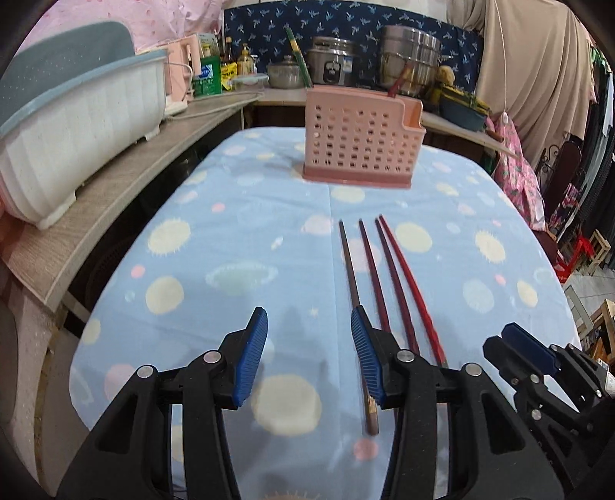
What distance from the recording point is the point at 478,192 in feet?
1.269

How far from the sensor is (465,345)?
18.2 cm

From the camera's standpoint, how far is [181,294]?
21.4 centimetres

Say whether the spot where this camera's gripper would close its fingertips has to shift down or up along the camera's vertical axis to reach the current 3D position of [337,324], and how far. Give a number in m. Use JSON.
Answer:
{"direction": "down", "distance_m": 0.032}

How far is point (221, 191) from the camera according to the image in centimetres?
33.7

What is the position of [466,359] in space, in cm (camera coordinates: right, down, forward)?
(15.3, 10.5, 17.2)

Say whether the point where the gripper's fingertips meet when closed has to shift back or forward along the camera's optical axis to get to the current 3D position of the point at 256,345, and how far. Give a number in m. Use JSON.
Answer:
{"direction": "back", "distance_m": 0.033}

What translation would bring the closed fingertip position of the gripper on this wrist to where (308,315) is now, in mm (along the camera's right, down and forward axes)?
(1, 25, 77)

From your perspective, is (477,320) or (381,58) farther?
(381,58)

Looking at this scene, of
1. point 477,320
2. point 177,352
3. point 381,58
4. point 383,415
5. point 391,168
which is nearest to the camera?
point 383,415

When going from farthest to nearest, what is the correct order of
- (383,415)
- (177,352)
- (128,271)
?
(128,271) > (177,352) > (383,415)

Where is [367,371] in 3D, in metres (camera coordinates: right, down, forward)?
(0.024, 0.049, 0.084)

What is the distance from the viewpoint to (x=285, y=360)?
0.178 m

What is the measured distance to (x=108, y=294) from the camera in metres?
0.201

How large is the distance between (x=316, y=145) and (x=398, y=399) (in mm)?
334

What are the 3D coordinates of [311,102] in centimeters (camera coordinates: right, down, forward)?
(0.5, -19.9, 27.7)

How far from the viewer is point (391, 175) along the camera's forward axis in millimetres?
352

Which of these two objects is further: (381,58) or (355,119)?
(381,58)

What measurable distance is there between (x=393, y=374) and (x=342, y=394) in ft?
0.371

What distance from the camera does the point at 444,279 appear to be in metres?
0.237

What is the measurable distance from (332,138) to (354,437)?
0.351 metres

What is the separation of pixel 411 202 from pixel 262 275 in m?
0.247

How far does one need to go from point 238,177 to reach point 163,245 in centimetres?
17.0

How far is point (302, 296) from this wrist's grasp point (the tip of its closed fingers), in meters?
0.091

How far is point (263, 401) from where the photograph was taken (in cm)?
15.3

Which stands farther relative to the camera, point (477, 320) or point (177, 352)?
point (477, 320)

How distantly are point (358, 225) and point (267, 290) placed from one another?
0.142 meters
